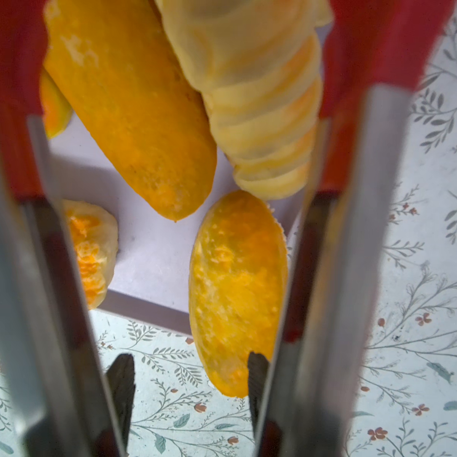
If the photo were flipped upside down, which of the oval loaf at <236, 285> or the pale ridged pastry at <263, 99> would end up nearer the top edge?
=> the oval loaf
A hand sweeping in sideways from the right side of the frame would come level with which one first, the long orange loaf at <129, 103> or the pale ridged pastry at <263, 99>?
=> the pale ridged pastry
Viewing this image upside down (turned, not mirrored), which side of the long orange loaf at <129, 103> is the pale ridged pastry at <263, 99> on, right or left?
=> left
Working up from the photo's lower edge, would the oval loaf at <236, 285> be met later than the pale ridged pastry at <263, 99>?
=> no
